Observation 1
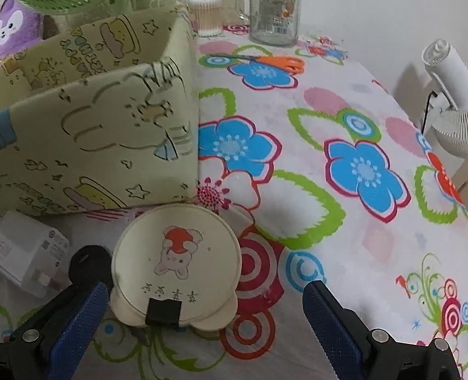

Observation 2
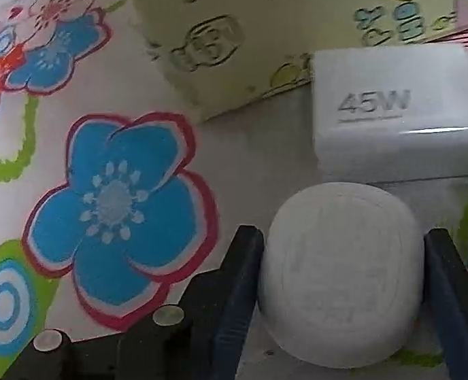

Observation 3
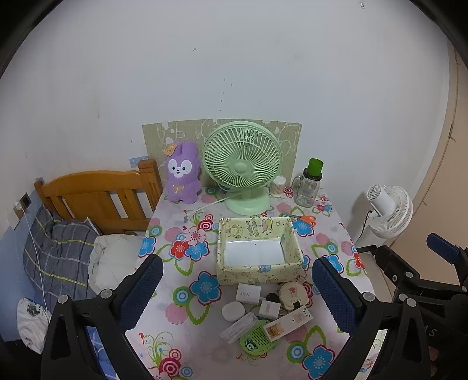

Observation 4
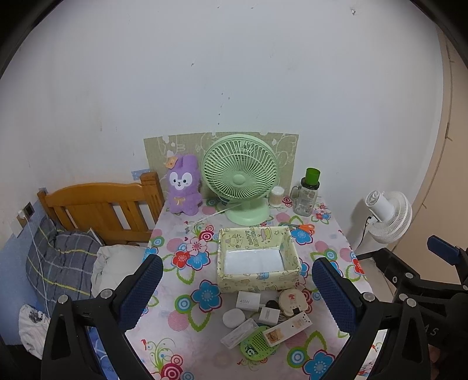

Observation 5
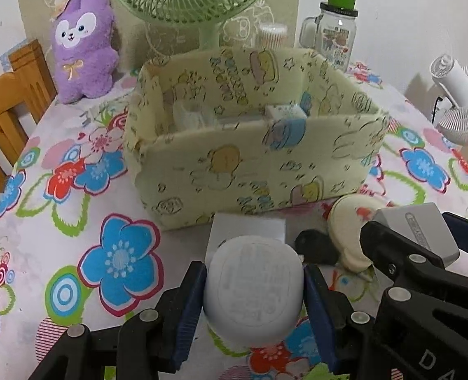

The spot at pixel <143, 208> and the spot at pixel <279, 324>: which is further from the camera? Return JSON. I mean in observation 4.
{"estimate": "spot at pixel <143, 208>"}

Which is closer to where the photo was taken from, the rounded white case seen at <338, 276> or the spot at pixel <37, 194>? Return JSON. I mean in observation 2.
{"estimate": "rounded white case seen at <338, 276>"}

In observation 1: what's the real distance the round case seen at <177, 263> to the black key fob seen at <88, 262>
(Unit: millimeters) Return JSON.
{"estimate_mm": 60}

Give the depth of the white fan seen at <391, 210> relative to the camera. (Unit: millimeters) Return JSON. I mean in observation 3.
{"estimate_mm": 638}

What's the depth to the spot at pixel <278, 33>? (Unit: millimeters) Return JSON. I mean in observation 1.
{"estimate_mm": 318}

